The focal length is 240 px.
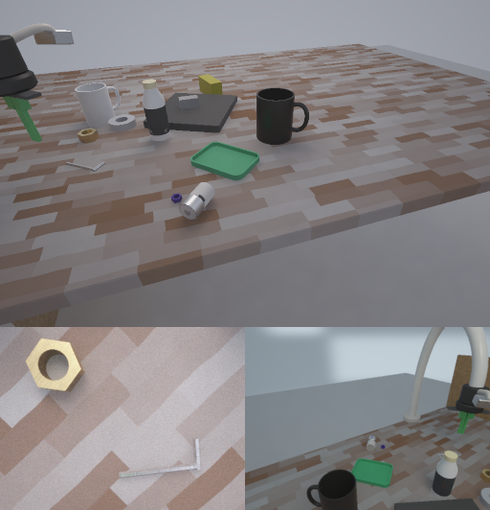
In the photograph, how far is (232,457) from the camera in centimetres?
22.7

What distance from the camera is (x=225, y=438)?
22.6cm

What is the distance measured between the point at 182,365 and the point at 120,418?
75 millimetres

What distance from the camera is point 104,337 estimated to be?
222mm

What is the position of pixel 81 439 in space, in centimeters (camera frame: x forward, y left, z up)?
(22.8, 3.8, -2.0)

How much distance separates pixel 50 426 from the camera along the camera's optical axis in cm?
22.7

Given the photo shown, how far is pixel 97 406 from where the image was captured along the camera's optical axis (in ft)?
0.74

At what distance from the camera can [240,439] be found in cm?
22.6

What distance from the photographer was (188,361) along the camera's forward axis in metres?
0.22

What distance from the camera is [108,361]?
22.3cm

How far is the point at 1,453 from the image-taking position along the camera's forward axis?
0.751 ft

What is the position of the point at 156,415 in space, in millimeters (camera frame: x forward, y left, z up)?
(226, -33, 2)

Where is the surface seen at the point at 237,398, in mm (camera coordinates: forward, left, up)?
(224, -109, 19)
